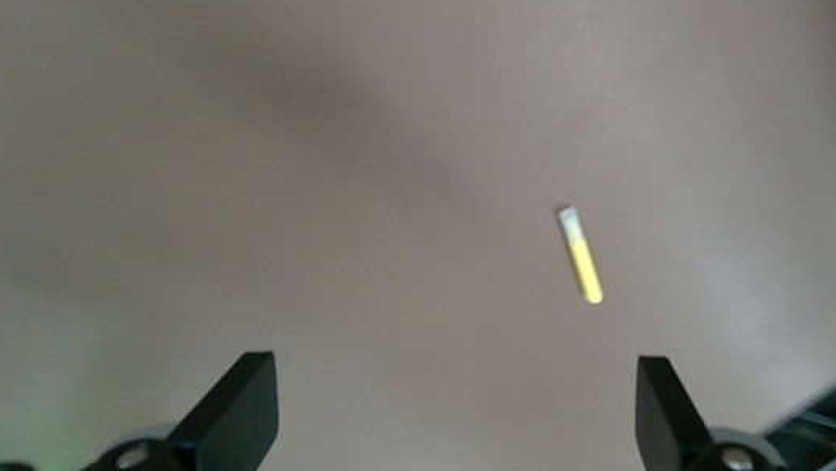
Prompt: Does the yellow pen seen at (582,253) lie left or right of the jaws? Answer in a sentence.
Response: The side of the gripper that the yellow pen seen at (582,253) is on is the right.

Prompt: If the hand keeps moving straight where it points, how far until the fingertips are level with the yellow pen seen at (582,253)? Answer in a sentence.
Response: Projected onto the approach axis, the distance from the fingertips to the yellow pen seen at (582,253) comes to 42.3 cm.

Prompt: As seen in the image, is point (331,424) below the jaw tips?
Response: Yes.

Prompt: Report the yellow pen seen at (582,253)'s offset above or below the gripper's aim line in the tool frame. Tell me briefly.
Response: Shift 9.3 cm down.

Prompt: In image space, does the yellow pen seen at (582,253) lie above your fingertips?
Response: Yes.

